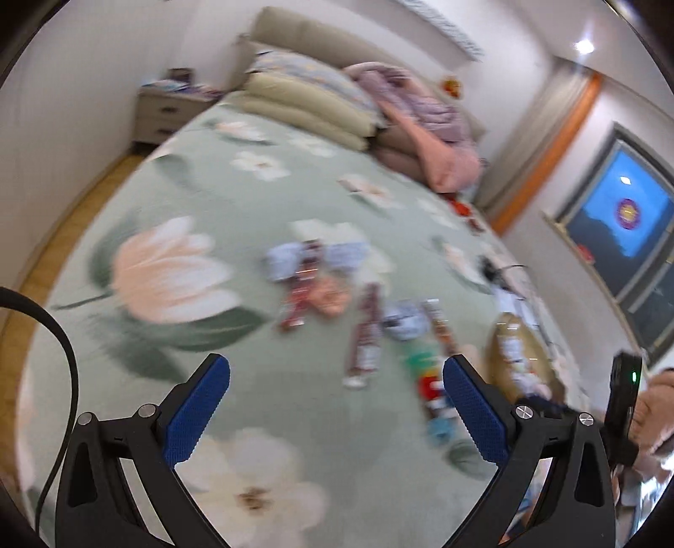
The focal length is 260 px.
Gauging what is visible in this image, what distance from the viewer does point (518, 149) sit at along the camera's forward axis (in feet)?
5.312

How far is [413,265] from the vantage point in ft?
1.708

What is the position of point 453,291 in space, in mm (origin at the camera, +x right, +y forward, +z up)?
(266, 536, -23)

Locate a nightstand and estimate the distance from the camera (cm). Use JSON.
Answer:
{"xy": [169, 110], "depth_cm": 97.6}

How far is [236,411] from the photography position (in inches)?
7.61

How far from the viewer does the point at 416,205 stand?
0.855 meters

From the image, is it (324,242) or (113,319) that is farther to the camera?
(324,242)

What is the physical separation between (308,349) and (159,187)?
1.121ft

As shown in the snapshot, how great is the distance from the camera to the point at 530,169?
154.1cm

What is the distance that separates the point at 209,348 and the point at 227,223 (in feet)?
0.649

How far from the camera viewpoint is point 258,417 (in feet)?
0.653

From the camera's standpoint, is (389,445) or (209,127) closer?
(389,445)

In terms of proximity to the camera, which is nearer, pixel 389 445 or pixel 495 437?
pixel 495 437

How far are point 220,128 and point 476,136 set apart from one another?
73.73 inches

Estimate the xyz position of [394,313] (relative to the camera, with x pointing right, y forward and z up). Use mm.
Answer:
(80, 335, -43)

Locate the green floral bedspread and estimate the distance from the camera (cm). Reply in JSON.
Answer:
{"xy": [177, 202], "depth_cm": 32.4}

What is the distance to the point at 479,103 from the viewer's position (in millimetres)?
1495

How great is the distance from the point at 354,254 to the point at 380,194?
0.457 m

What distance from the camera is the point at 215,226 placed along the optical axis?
0.329 m
